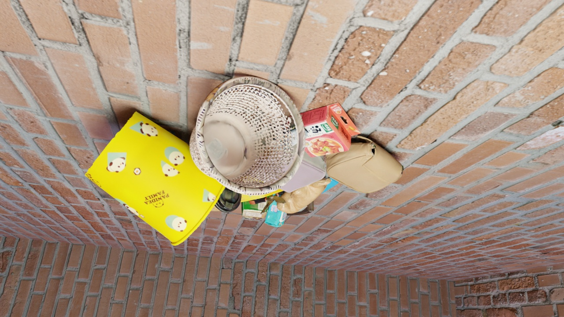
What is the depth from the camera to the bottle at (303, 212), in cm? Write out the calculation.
Edges: (271, 205), (314, 203)
Real size across the line of sight ≈ 15.2 cm
Size in pixels = √((314 − 271)² + (205 − 203)²) = 43 px
Focal length ≈ 400 px
Distance from the camera = focal length × real size ÷ size in pixels = 400 × 15.2 ÷ 43 = 141.4 cm
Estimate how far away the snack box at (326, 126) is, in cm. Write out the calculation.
Edges: (304, 144), (360, 132)
Real size across the line of sight ≈ 12.7 cm
Size in pixels = √((360 − 304)² + (144 − 132)²) = 57 px
Distance from the camera = focal length × real size ÷ size in pixels = 400 × 12.7 ÷ 57 = 89.1 cm
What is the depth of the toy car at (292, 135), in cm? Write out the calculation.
Edges: (282, 137), (305, 137)
Real size across the line of sight ≈ 5.0 cm
Size in pixels = 305 − 282 = 23 px
Distance from the camera = focal length × real size ÷ size in pixels = 400 × 5.0 ÷ 23 = 87.0 cm
